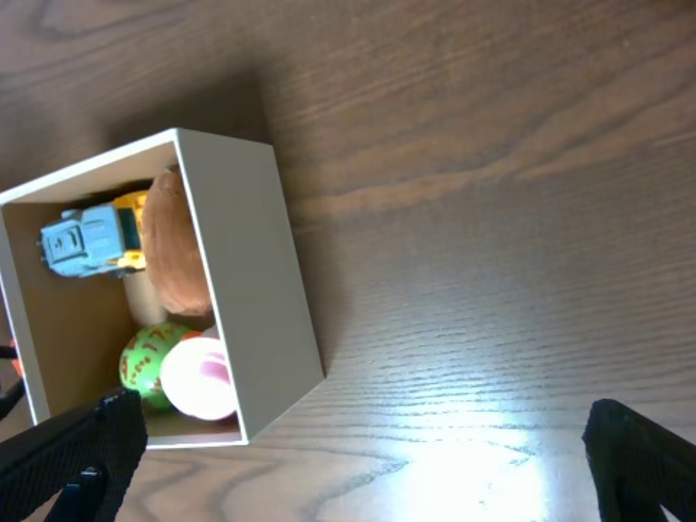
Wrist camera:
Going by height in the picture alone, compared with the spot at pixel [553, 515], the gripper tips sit higher.
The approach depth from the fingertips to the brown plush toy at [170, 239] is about 20.0 cm.
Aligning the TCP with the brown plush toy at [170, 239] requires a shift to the left.
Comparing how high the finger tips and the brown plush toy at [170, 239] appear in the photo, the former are lower.
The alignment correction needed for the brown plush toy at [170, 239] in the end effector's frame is 12.1 cm left and 4.0 cm down.
